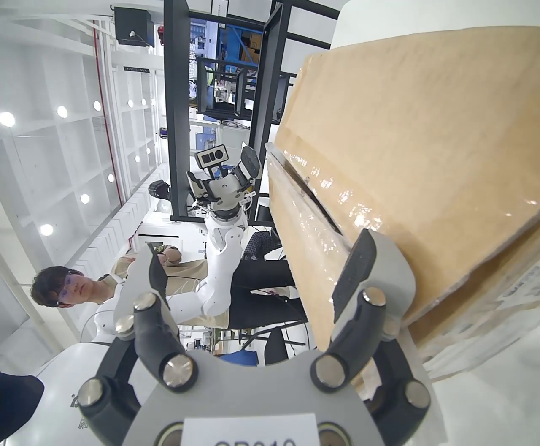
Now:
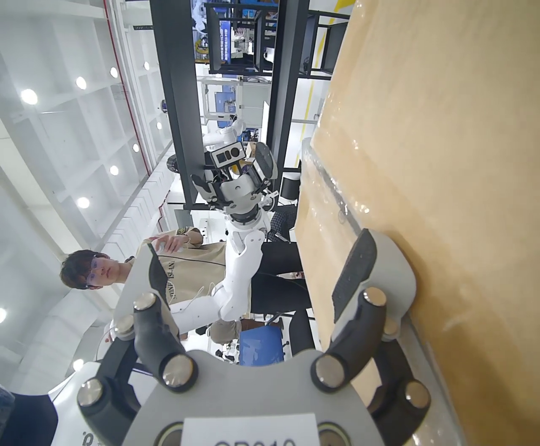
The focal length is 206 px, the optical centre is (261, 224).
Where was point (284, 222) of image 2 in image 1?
[259, 247]
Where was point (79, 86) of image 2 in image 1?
[60, 115]
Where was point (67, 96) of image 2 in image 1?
[46, 123]
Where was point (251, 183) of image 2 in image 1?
[237, 182]
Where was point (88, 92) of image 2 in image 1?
[68, 121]
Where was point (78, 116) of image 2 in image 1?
[55, 143]
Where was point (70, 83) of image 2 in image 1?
[51, 111]
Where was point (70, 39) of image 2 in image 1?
[58, 71]
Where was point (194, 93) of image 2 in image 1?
[187, 125]
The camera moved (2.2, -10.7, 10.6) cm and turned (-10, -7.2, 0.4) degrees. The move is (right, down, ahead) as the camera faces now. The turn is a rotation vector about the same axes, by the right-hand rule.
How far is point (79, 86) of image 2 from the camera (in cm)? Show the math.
Same point in image 1: (60, 115)
Lens distortion: too large to triangulate
Estimated depth ≈ 342.1 cm
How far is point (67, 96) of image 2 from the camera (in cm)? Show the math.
Same point in image 1: (46, 123)
Lens distortion: too large to triangulate
Estimated depth ≈ 324.3 cm
